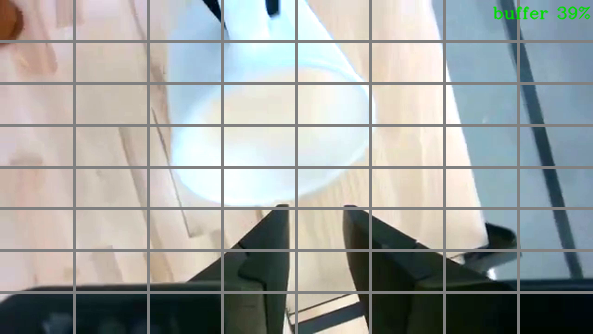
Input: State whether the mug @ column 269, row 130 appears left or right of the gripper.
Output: Left
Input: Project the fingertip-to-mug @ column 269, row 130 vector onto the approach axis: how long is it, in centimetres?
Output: Approximately 5.1 cm
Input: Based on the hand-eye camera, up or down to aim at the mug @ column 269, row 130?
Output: Up
